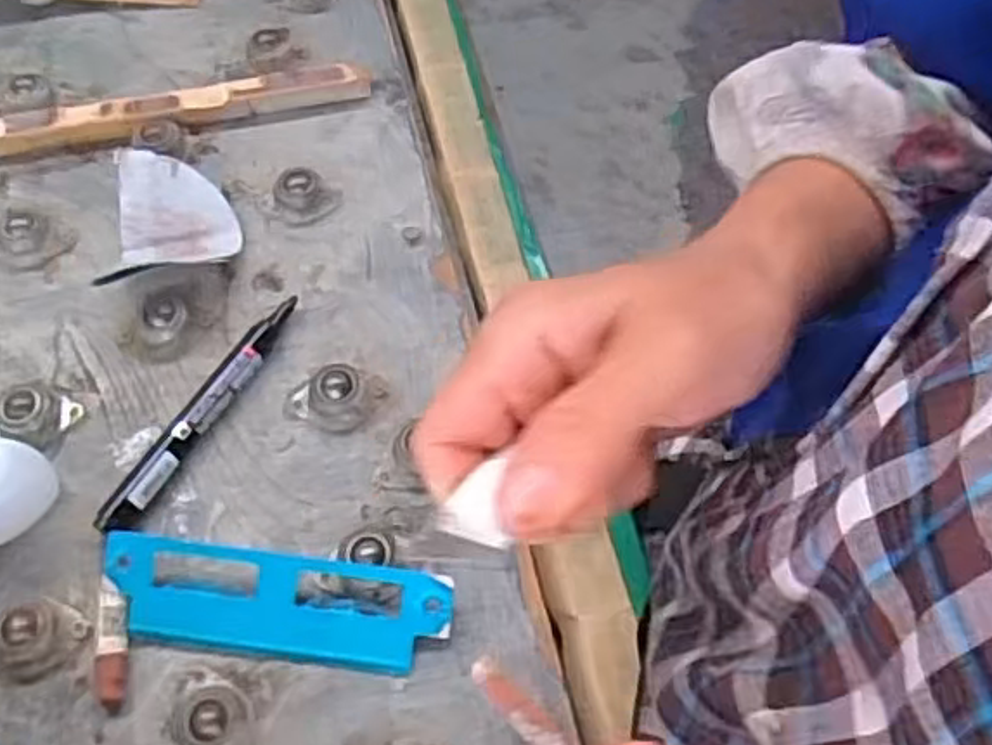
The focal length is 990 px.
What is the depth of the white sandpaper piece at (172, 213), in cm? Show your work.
Edge pixels: (118, 221), (240, 221)
True size across the view ≈ 6.3 cm
Size in the image = 240 − 118 = 122 px
Depth = focal length × true size ÷ size in the image = 990 × 6.3 ÷ 122 = 51.1 cm
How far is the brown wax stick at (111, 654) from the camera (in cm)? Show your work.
Edge pixels: (111, 580), (110, 715)
True size across the view ≈ 5.4 cm
Size in the image = √((111 − 110)² + (715 − 580)²) = 135 px
Depth = focal length × true size ÷ size in the image = 990 × 5.4 ÷ 135 = 39.6 cm
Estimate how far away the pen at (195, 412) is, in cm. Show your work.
Edge pixels: (293, 298), (104, 535)
True size across the view ≈ 13.9 cm
Size in the image = √((293 − 104)² + (535 − 298)²) = 303 px
Depth = focal length × true size ÷ size in the image = 990 × 13.9 ÷ 303 = 45.4 cm
